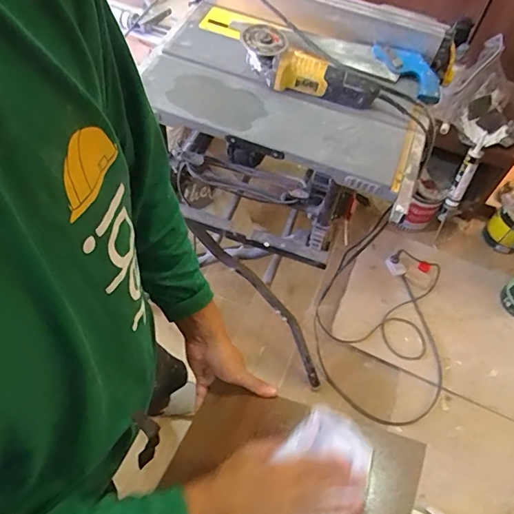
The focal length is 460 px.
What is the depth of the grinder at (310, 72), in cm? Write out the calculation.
Edges: (241, 33), (370, 105)
Actual span ~ 30.2 cm
Span in pixels = sqrt((370 - 241)**2 + (105 - 33)**2) = 148 px
Depth = focal length * actual span / span in pixels = 460 * 30.2 / 148 = 93.9 cm
